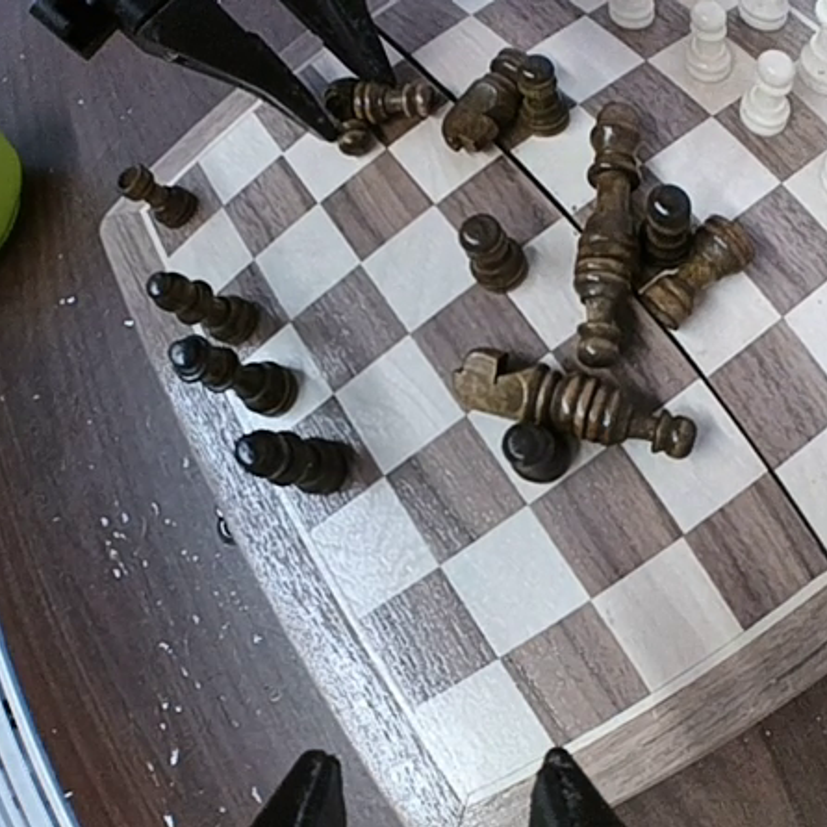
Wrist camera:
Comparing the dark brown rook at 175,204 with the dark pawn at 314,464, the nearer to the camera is the dark pawn.
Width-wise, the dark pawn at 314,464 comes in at 1.3 cm.
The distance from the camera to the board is 15.5 cm.
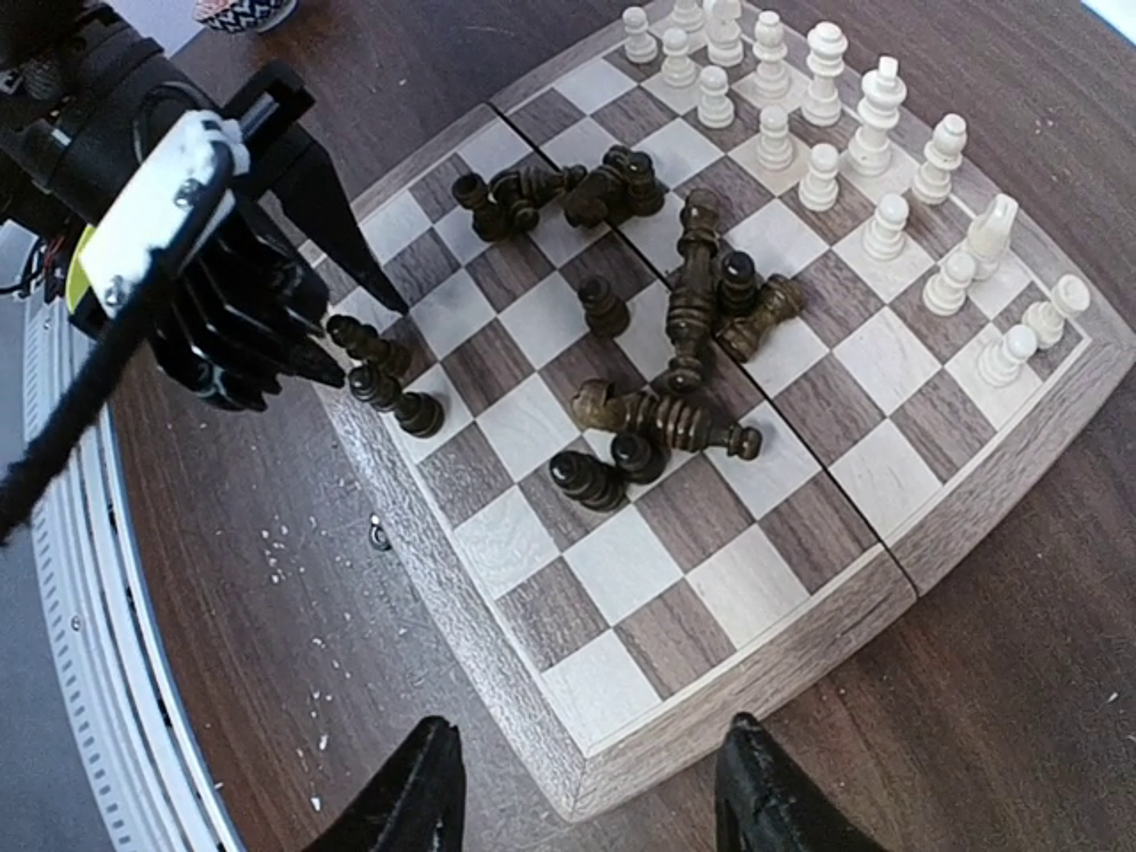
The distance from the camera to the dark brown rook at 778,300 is 19.2 cm.
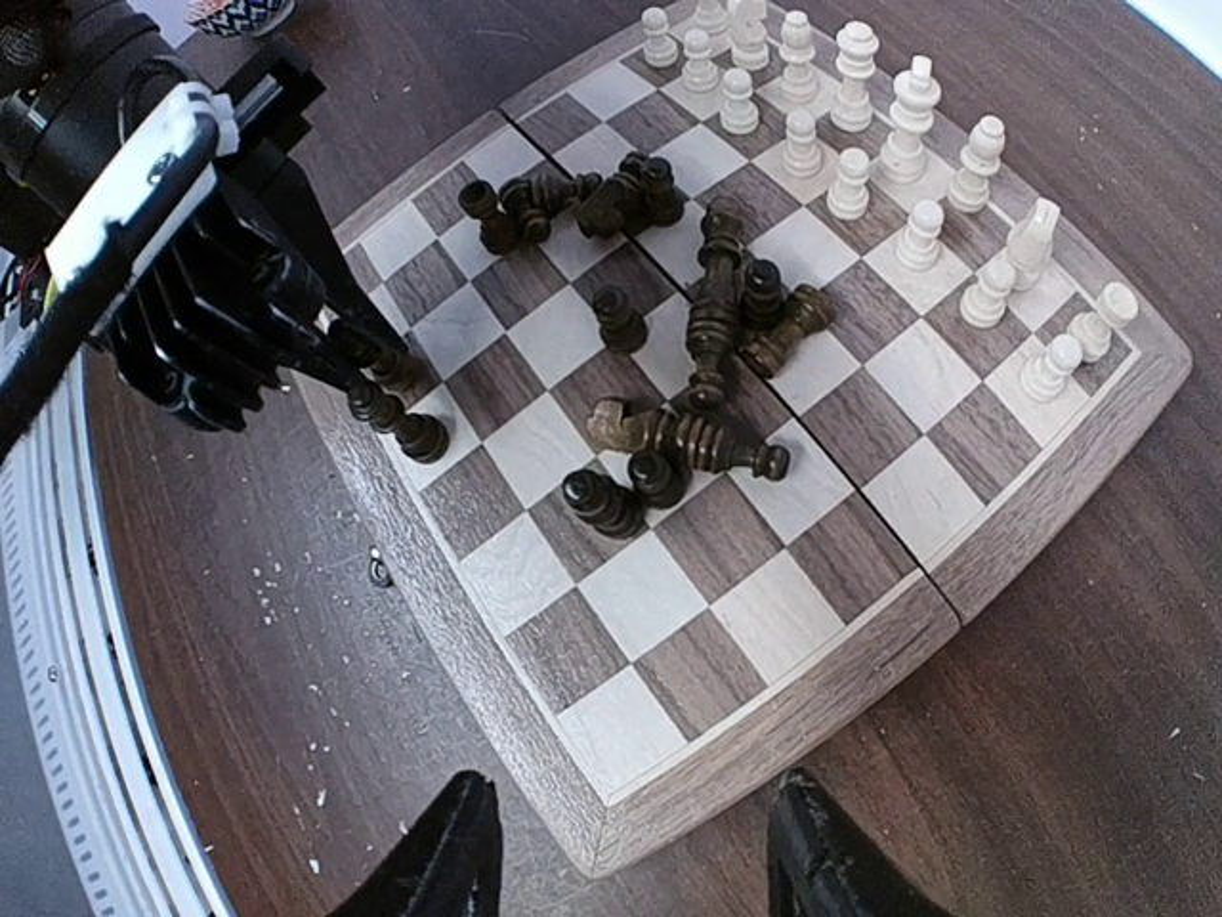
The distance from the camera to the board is 19.0 cm.
